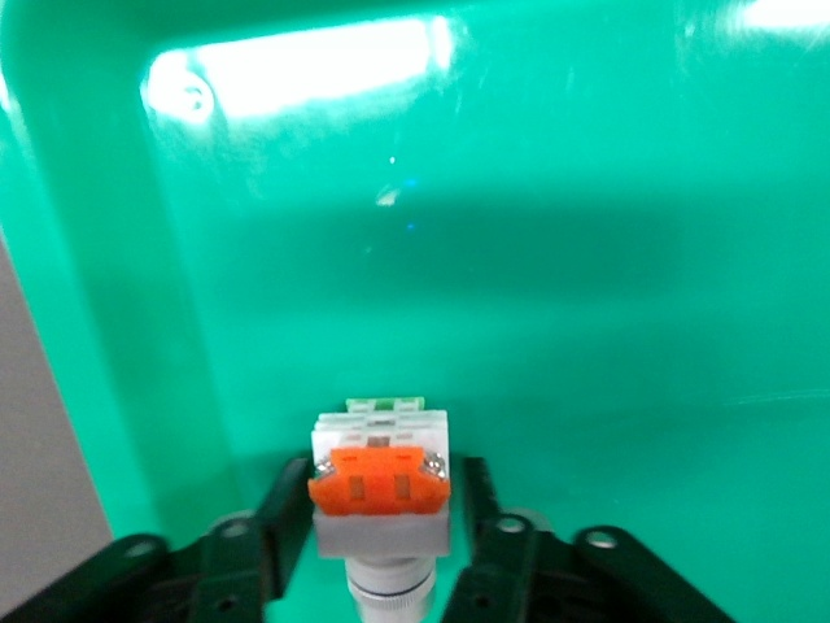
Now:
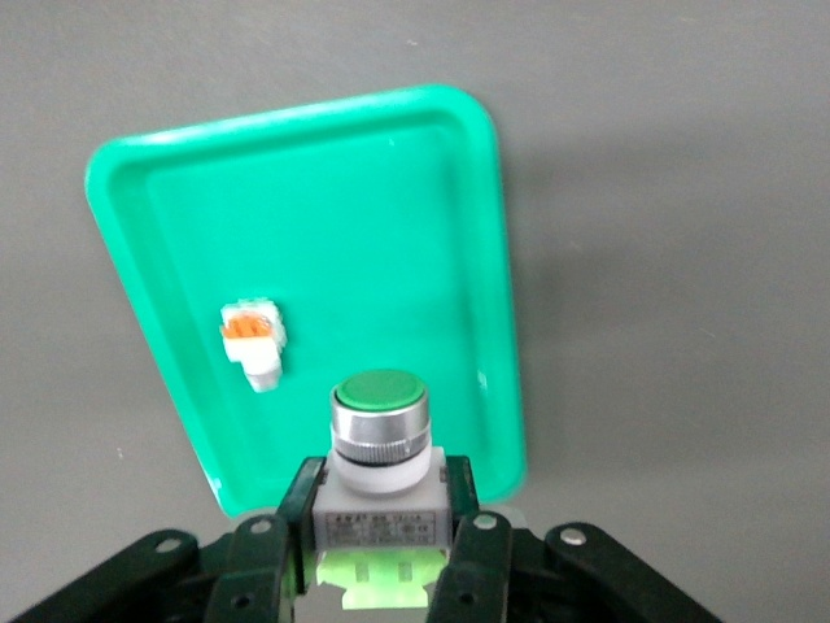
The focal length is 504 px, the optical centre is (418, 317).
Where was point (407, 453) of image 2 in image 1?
moved
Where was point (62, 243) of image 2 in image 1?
out of view
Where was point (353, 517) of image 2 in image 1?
moved
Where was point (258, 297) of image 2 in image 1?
[398, 391]
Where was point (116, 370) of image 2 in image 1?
[29, 544]
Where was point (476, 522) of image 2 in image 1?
on the gripper
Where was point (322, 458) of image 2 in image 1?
on the gripper
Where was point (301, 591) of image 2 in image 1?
on the gripper
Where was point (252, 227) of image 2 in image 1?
[413, 210]
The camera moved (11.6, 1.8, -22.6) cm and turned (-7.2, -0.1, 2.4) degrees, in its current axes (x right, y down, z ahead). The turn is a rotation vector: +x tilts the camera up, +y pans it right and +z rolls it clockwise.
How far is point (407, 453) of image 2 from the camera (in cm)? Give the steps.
Match in image 1: it moved, so can't triangulate
Depth ≈ 13.2 cm
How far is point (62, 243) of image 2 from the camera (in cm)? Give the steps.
Match in image 1: out of view, so can't triangulate
Depth ≈ 36.2 cm
